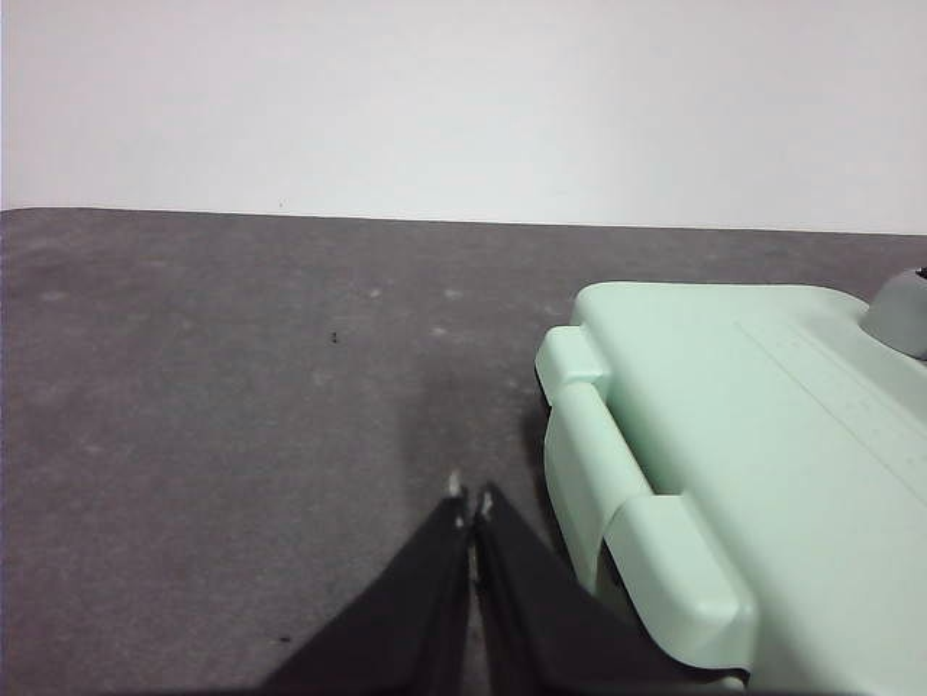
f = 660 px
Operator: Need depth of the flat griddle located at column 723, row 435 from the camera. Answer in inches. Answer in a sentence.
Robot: It's 9.3 in away.
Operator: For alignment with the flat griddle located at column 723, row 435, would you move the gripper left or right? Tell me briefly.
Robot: The flat griddle located at column 723, row 435? right.
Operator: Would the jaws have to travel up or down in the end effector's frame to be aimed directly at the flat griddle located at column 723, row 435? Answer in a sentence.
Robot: Go down.
